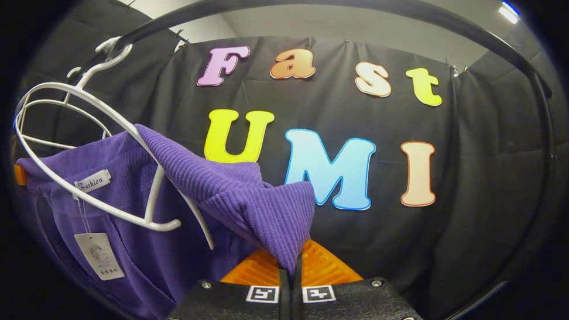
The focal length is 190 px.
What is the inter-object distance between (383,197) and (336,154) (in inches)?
9.97

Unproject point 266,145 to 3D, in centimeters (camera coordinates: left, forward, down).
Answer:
(7.2, 73.0, -6.2)

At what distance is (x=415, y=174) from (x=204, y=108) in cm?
100.0

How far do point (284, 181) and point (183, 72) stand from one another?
0.947 metres

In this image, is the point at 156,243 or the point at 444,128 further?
the point at 444,128

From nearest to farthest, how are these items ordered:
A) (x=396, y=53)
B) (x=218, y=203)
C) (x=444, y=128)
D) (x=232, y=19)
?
(x=218, y=203) < (x=444, y=128) < (x=396, y=53) < (x=232, y=19)

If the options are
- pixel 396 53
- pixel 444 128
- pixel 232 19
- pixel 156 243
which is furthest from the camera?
pixel 232 19

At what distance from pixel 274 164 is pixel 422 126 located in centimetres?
64.6

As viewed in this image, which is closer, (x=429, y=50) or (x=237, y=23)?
(x=429, y=50)

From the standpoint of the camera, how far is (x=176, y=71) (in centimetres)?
90.6

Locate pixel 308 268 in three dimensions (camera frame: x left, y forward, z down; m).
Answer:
(-0.013, 0.091, 0.071)

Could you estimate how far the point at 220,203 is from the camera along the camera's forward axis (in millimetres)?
103

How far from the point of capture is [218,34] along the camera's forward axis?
2028 millimetres

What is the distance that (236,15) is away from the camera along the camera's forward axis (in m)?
1.739

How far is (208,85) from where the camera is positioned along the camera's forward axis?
869 mm

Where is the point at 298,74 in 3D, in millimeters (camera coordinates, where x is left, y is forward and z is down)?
(-62, 793, -455)

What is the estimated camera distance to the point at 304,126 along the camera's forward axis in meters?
0.719

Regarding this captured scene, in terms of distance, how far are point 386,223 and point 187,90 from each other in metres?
1.201

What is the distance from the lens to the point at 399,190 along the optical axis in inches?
23.42

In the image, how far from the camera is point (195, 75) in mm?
893

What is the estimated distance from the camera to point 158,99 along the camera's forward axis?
0.874 metres

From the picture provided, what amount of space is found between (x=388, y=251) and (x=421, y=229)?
0.545ft
